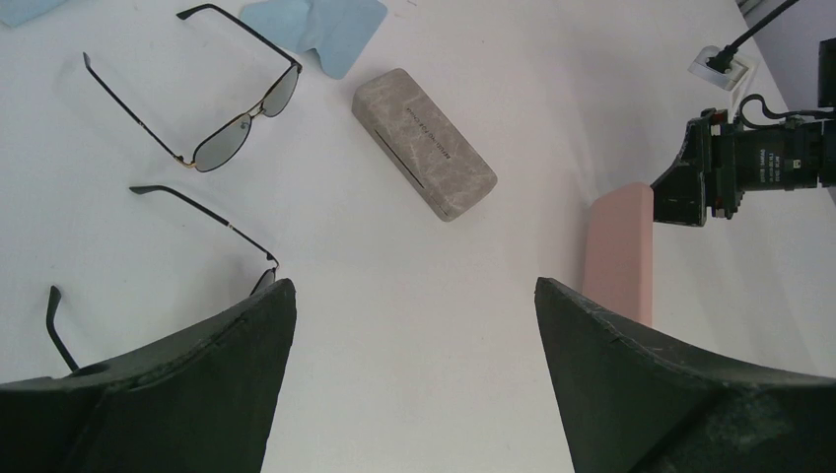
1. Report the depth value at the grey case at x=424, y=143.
16 in
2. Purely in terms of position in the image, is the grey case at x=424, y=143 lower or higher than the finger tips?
higher
